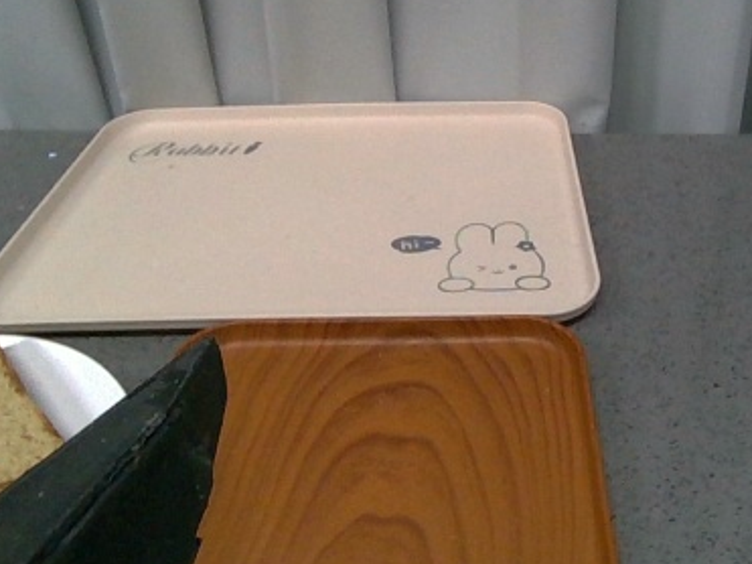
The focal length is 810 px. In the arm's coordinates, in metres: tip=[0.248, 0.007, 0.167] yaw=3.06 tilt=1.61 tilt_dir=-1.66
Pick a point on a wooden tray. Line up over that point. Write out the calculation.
Wooden tray: at (408, 500)
Going straight down, the gripper lands: below the image
Error right in the image ~ -0.045 m
Error up in the image ~ 0.174 m
Image right, in the arm's axes = (cos(yaw), sin(yaw)) = (cos(3.06), sin(3.06)) = (-0.997, 0.082)
Image up, in the arm's axes = (-sin(yaw), cos(yaw)) = (-0.082, -0.997)
Move = error right * image right + error up * image up = -0.045 * (-0.997, 0.082) + 0.174 * (-0.082, -0.997) = (0.031, -0.177) m
New position = tip + move = (0.248, 0.007) + (0.031, -0.177) = (0.279, -0.170) m
Length of the move = sqrt(0.031**2 + (-0.177)**2) = 0.180 m
Lined up already (within 0.02 m)? 0.180 >= 0.02, so no
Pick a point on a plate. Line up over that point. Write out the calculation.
Plate: at (61, 378)
Going straight down, the gripper lands: below the image
Error right in the image ~ -0.217 m
Error up in the image ~ 0.223 m
Image right, in the arm's axes = (cos(yaw), sin(yaw)) = (cos(3.06), sin(3.06)) = (-0.997, 0.082)
Image up, in the arm's axes = (-sin(yaw), cos(yaw)) = (-0.082, -0.997)
Move = error right * image right + error up * image up = -0.217 * (-0.997, 0.082) + 0.223 * (-0.082, -0.997) = (0.198, -0.240) m
New position = tip + move = (0.248, 0.007) + (0.198, -0.240) = (0.446, -0.233) m
Length of the move = sqrt(0.198**2 + (-0.240)**2) = 0.311 m
Lined up already (within 0.02 m)? 0.311 >= 0.02, so no
